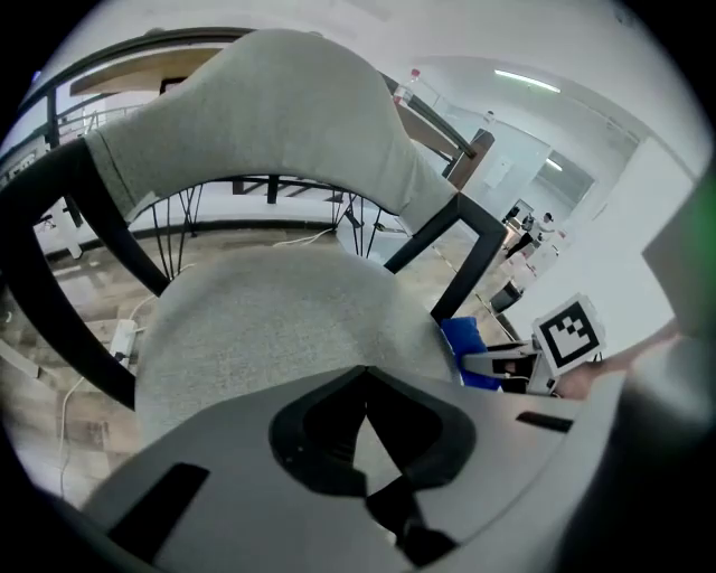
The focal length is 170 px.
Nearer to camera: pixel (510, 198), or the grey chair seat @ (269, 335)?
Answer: The grey chair seat @ (269, 335) is nearer.
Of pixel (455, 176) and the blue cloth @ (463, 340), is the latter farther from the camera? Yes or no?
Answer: No
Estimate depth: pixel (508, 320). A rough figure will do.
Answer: The depth is 141 centimetres.
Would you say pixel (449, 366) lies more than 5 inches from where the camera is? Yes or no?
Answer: Yes
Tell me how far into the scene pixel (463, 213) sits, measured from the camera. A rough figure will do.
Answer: Estimated at 24 centimetres.
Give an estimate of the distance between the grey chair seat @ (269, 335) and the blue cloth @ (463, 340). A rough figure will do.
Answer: They're about 27 centimetres apart.
